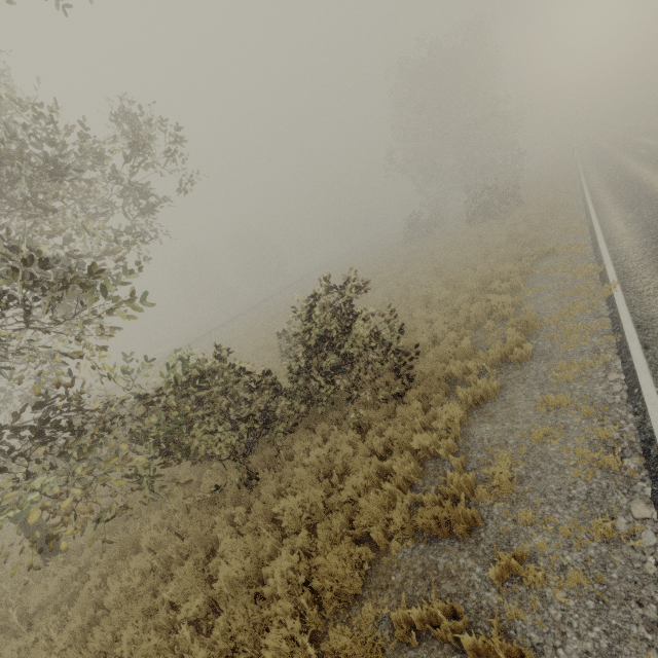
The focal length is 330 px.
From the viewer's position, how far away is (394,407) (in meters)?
8.34

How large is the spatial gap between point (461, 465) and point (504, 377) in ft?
9.30

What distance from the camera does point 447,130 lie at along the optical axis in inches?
1318

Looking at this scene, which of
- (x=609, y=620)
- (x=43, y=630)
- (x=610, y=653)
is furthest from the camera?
(x=43, y=630)

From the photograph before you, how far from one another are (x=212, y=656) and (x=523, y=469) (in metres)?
5.61

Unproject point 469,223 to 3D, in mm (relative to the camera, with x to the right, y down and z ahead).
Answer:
(12084, -9074, 28328)

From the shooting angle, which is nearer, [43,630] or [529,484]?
[529,484]

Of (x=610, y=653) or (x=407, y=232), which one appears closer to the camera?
(x=610, y=653)

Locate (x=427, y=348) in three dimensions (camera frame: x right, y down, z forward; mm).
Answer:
(3171, 614, 10625)

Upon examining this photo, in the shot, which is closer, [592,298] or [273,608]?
[273,608]

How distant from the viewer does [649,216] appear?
12203 millimetres

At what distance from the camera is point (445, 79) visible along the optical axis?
31641 millimetres

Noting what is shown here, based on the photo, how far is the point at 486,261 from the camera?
1638 cm

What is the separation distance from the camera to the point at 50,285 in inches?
171

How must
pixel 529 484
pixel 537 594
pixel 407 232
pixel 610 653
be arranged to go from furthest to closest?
pixel 407 232 > pixel 529 484 > pixel 537 594 > pixel 610 653

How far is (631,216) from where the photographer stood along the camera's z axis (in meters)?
13.1

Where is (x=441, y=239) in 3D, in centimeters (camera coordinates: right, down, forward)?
(1028, -821, 3003)

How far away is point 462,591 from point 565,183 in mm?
33921

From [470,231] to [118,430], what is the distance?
26.1 m

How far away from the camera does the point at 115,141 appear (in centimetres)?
750
